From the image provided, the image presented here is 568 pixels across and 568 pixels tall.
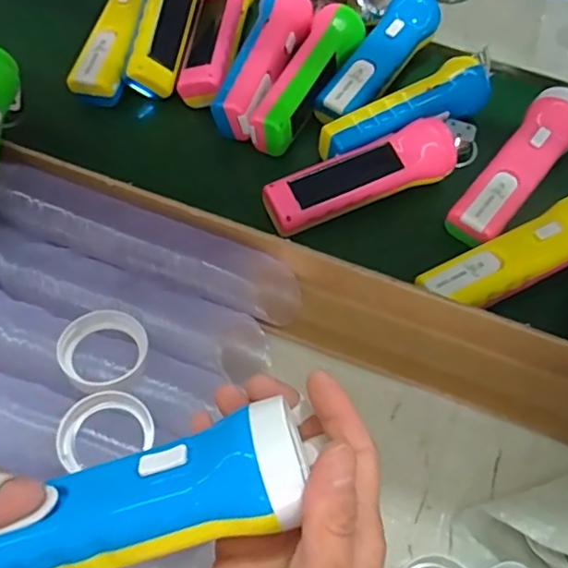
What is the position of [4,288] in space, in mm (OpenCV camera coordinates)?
(-195, 3, 407)

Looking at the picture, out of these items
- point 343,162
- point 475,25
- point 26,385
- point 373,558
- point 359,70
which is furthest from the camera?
point 475,25

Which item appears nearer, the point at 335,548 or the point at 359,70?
the point at 335,548

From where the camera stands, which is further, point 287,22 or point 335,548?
point 287,22

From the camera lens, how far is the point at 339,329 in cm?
42.9

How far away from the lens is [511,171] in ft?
1.56

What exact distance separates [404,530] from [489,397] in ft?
0.37

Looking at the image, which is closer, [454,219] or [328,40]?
[454,219]

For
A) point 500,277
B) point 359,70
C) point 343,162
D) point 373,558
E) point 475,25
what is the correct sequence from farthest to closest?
point 475,25, point 359,70, point 343,162, point 500,277, point 373,558

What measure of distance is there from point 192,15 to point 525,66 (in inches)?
13.16

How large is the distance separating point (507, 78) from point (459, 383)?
1.092 feet

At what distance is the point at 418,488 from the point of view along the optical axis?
1.235ft

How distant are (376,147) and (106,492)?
0.35 m

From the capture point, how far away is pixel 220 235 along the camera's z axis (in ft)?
1.36

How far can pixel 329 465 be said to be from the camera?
215 mm

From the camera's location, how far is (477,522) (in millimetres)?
360

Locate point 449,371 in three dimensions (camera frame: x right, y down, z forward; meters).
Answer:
(0.120, 0.064, 0.420)

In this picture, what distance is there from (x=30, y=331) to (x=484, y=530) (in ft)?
1.04

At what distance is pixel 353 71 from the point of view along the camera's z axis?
0.52 meters

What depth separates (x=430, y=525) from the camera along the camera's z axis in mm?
365

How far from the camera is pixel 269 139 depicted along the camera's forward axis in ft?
1.63

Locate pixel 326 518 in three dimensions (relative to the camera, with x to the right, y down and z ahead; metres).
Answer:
(0.015, 0.085, 0.209)

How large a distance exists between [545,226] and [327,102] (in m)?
0.21
